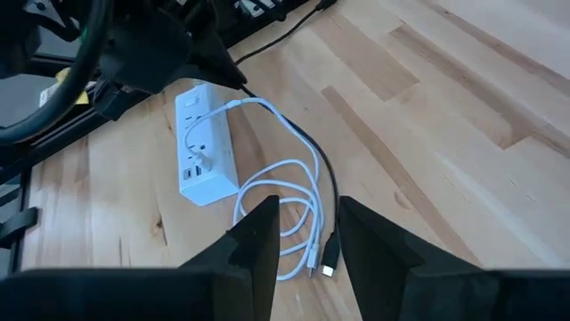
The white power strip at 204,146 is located 0.207m from the end effector's fingertips.
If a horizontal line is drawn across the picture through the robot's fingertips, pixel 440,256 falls below it.
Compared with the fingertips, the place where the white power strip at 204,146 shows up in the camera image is higher.
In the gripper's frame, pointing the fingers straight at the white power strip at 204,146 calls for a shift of 0.091m to the left and 0.037m down.
